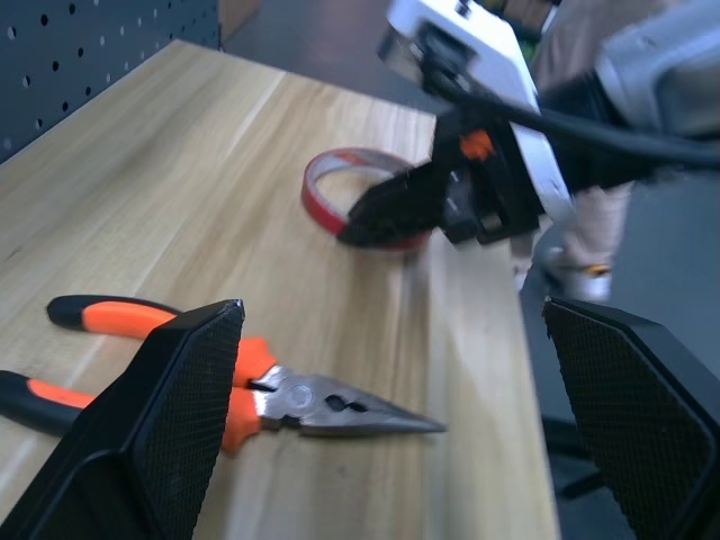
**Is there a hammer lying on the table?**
No, there is no hammer on the table.

**How much larger is the depth of point [496, 312] than that of point [158, 496], in centimeters? No need to be exact.**
19 centimeters.

**Depth reading at the pliers @ [297, 398], in centimeters? No need to be exact.**
17 centimeters.

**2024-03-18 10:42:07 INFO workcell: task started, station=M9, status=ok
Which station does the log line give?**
M9

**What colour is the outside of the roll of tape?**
Red

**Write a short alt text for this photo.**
Pliers and a roll of tape lie on a wooden table as a second robot gripper reaches for the tape.

